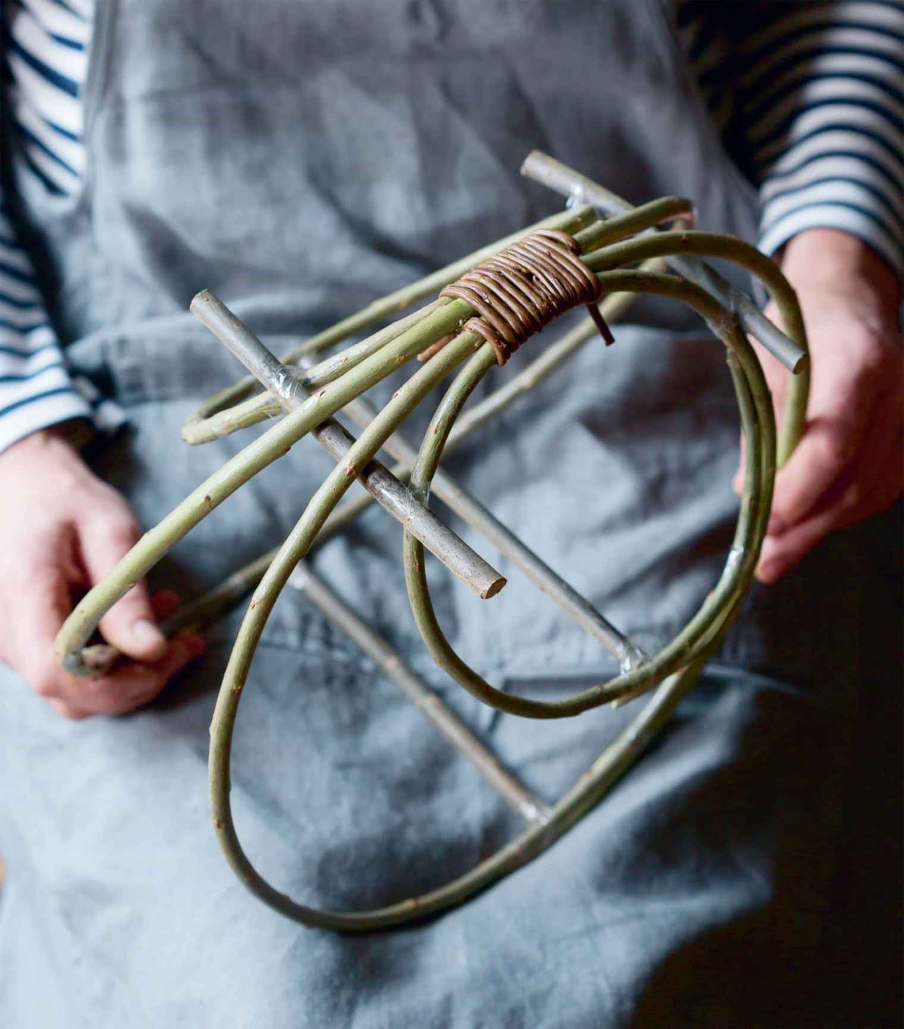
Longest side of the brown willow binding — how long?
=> 75 mm
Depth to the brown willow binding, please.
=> 622 mm
